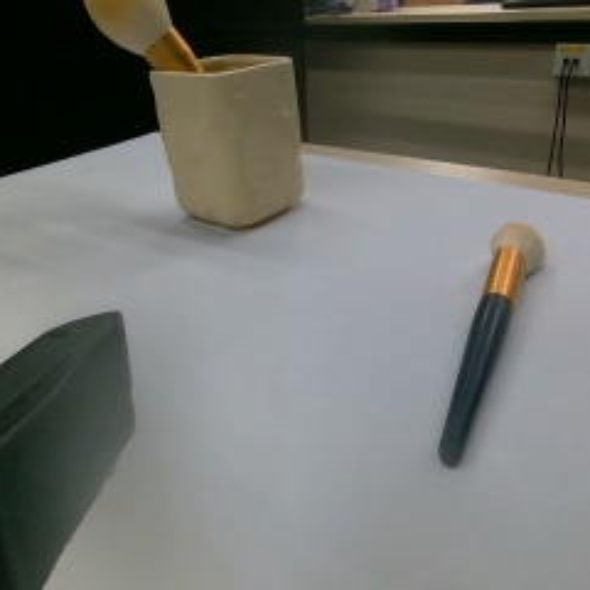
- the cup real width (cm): 9.5
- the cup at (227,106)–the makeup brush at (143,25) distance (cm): 7.6
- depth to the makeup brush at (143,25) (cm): 34.3
